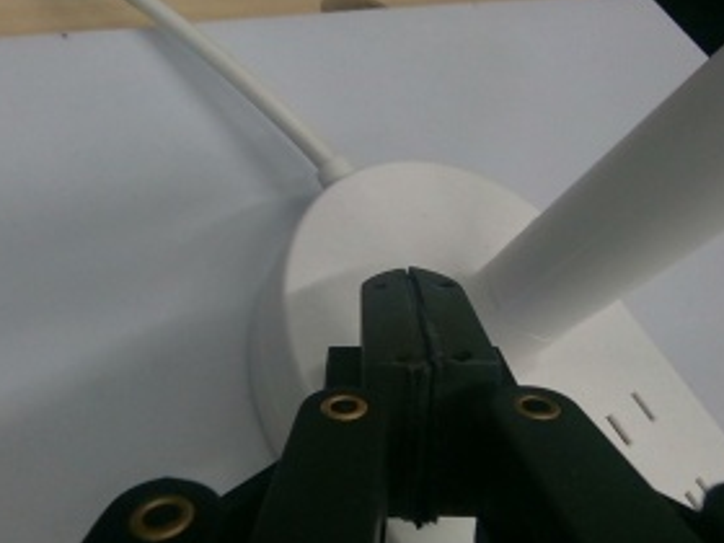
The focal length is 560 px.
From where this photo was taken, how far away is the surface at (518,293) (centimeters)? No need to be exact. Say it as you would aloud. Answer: eleven centimetres
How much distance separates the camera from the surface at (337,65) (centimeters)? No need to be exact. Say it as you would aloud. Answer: twenty-one centimetres
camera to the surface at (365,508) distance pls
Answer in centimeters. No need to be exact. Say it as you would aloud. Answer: five centimetres
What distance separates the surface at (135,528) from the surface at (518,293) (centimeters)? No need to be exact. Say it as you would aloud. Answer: eight centimetres
